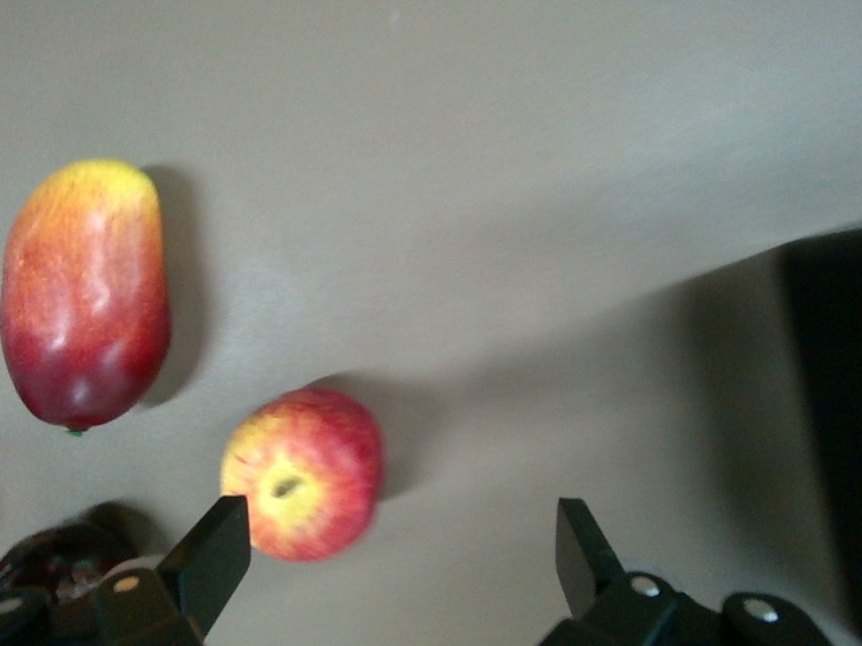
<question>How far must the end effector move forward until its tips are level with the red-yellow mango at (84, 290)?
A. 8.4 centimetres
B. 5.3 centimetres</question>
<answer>B</answer>
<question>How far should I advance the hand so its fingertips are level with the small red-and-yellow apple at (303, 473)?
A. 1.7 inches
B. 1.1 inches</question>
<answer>A</answer>
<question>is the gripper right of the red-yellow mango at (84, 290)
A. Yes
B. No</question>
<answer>A</answer>
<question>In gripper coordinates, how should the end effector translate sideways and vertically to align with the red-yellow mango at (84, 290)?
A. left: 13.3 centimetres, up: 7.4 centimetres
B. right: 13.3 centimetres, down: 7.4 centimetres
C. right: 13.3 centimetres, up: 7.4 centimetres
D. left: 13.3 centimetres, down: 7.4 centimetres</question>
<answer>A</answer>
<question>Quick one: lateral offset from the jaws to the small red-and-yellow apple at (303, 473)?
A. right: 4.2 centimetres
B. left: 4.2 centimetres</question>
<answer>B</answer>
